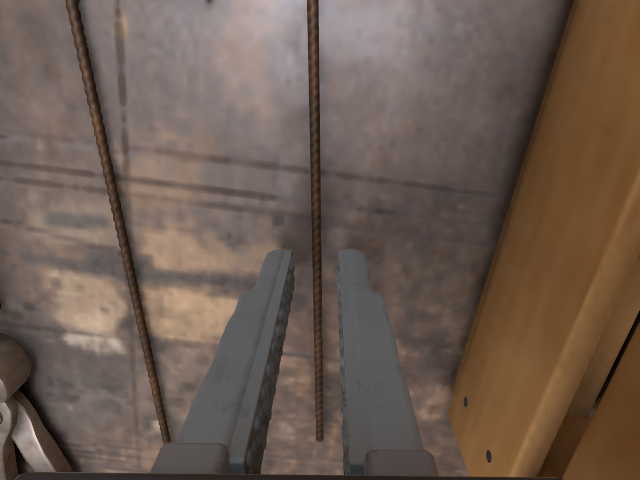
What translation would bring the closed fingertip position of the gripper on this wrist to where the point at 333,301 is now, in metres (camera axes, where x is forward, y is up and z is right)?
(0.019, -0.017, 0.008)

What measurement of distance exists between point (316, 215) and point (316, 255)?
19 mm

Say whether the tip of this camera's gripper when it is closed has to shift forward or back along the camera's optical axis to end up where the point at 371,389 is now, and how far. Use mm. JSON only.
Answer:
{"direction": "back", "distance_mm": 81}

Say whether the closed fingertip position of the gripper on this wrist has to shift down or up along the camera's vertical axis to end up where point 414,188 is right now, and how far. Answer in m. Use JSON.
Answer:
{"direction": "up", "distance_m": 0.033}

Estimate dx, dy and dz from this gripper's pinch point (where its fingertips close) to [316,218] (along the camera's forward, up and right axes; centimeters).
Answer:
(0.0, 2.1, 0.0)

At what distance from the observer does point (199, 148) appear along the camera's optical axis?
0.162 m

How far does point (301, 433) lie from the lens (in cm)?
21.7

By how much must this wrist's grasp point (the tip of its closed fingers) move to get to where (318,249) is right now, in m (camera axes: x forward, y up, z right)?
(0.005, 0.008, 0.001)

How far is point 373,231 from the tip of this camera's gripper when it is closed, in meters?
0.030

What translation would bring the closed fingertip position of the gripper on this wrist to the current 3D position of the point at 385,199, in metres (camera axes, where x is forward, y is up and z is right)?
(0.000, 0.029, 0.030)

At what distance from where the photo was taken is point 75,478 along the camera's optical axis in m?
0.058

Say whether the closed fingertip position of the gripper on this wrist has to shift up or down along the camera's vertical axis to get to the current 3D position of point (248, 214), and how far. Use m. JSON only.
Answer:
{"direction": "up", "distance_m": 0.023}

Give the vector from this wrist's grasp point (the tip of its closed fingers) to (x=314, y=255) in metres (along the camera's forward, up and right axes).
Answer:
(0.007, 0.005, -0.001)

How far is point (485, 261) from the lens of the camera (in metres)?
0.177

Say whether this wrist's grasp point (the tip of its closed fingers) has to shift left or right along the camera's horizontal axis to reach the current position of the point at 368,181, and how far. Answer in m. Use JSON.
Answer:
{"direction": "right", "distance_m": 0.022}

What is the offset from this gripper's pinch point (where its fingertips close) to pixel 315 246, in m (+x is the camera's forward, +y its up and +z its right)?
(0.005, 0.009, 0.000)

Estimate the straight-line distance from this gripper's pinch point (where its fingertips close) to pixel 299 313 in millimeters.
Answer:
33

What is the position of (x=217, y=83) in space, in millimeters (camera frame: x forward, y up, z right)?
(153, 61, -40)
